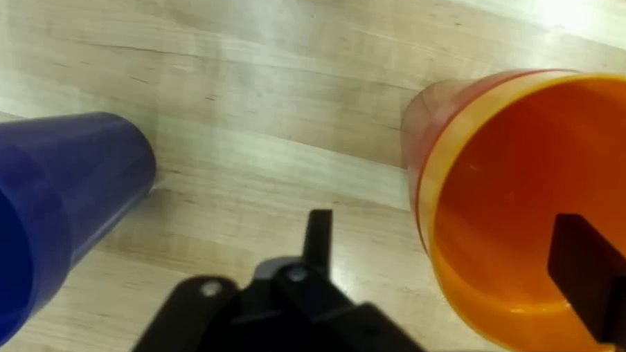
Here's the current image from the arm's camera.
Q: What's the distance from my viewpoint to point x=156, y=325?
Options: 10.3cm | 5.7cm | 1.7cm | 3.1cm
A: 10.3cm
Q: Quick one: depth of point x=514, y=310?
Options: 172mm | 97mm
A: 172mm
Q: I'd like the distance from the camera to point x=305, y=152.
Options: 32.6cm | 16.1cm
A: 32.6cm
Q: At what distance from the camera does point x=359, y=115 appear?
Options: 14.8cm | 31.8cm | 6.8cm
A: 31.8cm
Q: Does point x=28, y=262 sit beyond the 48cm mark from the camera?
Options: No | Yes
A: No
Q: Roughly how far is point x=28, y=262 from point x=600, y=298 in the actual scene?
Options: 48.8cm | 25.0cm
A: 25.0cm
